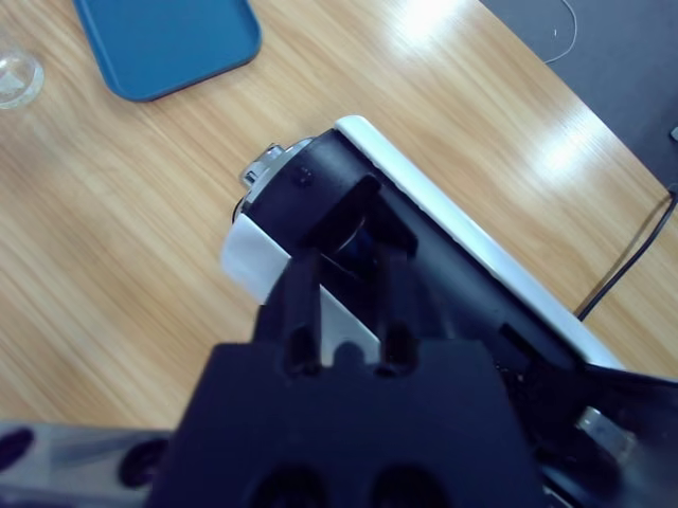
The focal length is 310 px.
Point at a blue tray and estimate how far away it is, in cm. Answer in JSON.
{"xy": [170, 43], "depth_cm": 33.3}
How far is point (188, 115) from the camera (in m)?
0.33
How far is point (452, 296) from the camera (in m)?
0.12
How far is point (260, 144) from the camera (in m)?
0.34
